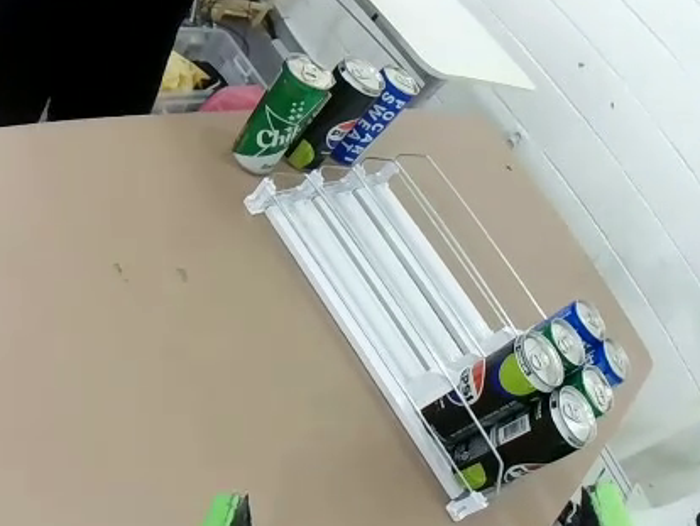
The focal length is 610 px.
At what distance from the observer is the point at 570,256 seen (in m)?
1.045

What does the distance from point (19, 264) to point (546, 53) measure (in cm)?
193.8

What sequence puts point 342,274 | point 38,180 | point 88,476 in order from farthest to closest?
1. point 342,274
2. point 38,180
3. point 88,476

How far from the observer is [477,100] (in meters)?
2.185

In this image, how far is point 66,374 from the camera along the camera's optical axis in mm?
394

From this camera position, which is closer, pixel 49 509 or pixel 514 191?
pixel 49 509

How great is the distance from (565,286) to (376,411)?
0.528 meters

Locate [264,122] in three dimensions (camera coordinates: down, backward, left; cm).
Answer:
(-13.9, -59.2, 8.3)

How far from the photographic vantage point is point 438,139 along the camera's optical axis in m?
0.967

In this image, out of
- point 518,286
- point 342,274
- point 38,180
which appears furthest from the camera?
point 518,286

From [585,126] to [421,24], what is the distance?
89.8cm

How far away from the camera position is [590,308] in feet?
2.068

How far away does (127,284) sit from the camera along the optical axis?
0.469m

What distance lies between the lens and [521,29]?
1988mm

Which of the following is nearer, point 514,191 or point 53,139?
point 53,139

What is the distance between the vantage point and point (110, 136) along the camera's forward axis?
54.7 centimetres

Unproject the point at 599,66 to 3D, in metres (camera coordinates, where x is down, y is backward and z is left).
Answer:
(-0.660, -1.855, -0.826)

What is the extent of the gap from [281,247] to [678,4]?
5.629 feet

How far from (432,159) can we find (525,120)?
131.7 cm

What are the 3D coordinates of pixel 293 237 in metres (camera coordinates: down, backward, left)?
(-0.026, -0.608, 0.056)

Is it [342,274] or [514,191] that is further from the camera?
[514,191]

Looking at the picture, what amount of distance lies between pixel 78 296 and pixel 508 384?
352mm

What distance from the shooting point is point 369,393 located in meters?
0.563
